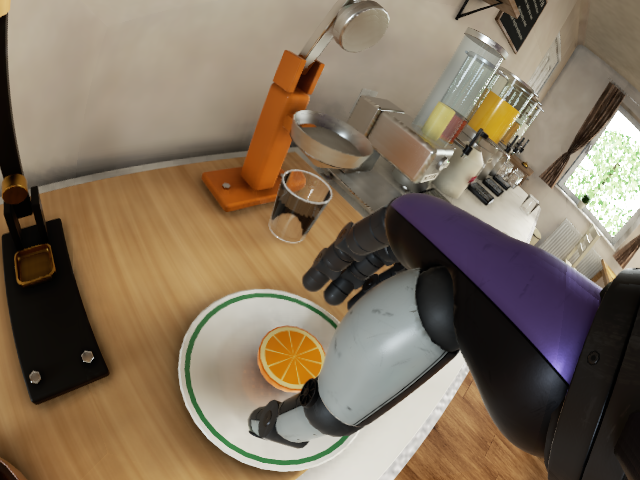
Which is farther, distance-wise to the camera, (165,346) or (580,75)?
(580,75)

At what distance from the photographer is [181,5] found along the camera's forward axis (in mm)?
342

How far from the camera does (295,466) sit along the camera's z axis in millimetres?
238

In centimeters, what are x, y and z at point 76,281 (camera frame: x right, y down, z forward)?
(-27.7, 4.7, 28.1)

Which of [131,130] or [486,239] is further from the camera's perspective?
[131,130]

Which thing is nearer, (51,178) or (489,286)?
(489,286)

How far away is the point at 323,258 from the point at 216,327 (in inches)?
5.40

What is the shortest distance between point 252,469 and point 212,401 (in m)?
0.076

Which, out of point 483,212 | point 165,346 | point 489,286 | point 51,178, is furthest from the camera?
point 483,212

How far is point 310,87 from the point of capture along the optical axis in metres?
0.404

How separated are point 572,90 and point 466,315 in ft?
13.113

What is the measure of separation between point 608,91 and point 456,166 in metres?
3.196

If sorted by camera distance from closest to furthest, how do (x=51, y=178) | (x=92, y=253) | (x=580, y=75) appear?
1. (x=92, y=253)
2. (x=51, y=178)
3. (x=580, y=75)

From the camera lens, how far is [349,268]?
328 mm

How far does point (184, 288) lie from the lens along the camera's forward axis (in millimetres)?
344

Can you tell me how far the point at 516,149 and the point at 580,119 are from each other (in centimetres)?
256.9

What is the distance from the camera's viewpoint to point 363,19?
28.7 cm

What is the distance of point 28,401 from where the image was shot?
17.4 cm

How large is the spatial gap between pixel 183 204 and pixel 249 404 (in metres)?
0.299

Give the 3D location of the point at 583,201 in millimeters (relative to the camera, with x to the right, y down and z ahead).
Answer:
(3014, -440, 2698)

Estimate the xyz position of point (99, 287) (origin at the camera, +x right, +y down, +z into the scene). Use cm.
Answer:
(-24.9, 5.4, 29.2)

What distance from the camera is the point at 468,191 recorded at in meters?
1.117

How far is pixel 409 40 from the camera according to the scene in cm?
73.1
